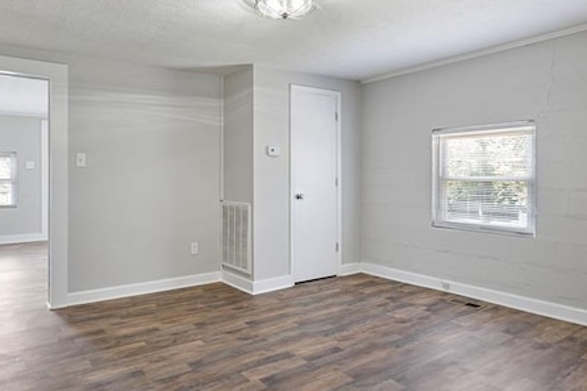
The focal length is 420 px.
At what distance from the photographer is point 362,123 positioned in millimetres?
5396

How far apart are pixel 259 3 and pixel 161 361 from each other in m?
2.39

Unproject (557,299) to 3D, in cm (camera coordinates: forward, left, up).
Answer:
(377, -219, -86)

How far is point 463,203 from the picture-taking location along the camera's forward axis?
4474 mm

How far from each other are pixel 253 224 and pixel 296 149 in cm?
102

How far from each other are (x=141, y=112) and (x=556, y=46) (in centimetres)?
383

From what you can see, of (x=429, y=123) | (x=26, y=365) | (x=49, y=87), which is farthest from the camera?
(x=429, y=123)

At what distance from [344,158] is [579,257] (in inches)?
99.2

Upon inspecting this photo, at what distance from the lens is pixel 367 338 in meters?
3.23

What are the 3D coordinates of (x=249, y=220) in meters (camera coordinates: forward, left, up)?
(4.41, 0.48, -0.26)

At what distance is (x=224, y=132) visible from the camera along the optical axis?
4.81 meters

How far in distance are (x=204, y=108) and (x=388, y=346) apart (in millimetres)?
3096

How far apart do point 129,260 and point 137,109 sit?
5.09 ft

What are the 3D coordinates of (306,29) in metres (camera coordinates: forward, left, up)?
(3.35, -0.09, 1.33)

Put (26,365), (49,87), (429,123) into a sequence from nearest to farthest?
(26,365) → (49,87) → (429,123)

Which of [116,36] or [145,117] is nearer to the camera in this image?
[116,36]

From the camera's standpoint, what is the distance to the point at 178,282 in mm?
4518

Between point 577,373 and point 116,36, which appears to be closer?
point 577,373

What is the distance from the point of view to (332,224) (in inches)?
203

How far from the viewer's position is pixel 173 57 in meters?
3.98

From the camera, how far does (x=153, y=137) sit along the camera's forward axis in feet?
14.3

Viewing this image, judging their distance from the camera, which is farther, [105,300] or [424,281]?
[424,281]

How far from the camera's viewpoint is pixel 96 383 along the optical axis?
2.41 m
